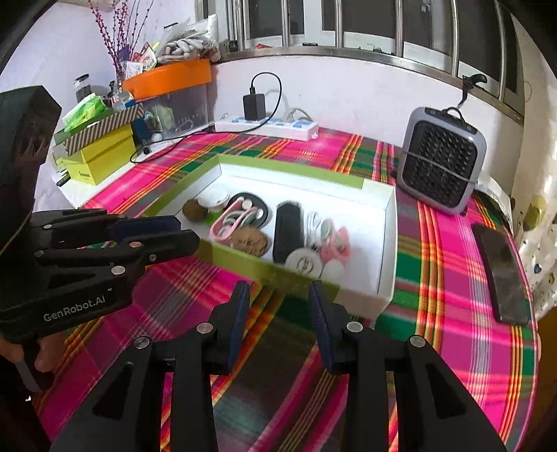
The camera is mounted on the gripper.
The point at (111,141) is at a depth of 0.35 metres.
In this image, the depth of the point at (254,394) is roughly 0.11 metres.
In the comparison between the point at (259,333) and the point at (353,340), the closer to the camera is the point at (353,340).
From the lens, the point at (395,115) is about 0.38 metres away.
